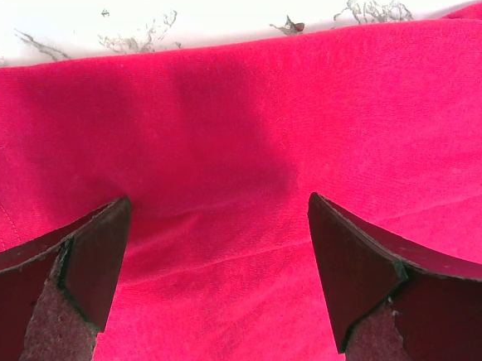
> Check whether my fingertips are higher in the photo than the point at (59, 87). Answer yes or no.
no
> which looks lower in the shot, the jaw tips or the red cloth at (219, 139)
the jaw tips
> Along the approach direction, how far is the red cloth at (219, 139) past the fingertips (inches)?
roughly 0.7 in
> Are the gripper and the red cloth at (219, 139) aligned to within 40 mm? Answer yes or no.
yes
